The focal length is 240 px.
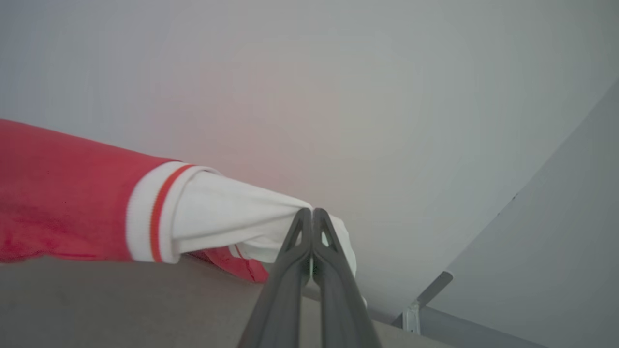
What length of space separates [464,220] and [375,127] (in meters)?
0.184

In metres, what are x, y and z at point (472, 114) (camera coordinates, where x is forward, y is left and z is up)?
(0.260, -0.179, 0.086)

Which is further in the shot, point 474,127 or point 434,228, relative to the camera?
point 434,228

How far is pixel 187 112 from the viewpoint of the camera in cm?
36.7

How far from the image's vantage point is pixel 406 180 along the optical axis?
323 mm

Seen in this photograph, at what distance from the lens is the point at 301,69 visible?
0.941 ft

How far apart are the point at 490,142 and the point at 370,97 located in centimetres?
14.7

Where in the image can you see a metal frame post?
(412, 316)

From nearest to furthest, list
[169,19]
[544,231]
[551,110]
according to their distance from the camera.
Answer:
[551,110] < [169,19] < [544,231]

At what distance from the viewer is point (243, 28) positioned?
281mm

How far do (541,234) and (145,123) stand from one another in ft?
2.262

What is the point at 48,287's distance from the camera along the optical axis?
0.277 m

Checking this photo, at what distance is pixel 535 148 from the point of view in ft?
0.850

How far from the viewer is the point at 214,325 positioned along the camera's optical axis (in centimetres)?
27.0

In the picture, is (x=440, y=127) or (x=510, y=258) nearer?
(x=440, y=127)

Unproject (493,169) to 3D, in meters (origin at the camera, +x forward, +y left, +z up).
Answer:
(0.284, -0.223, 0.027)

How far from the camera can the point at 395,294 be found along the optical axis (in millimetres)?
468

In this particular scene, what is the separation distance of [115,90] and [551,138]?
611mm
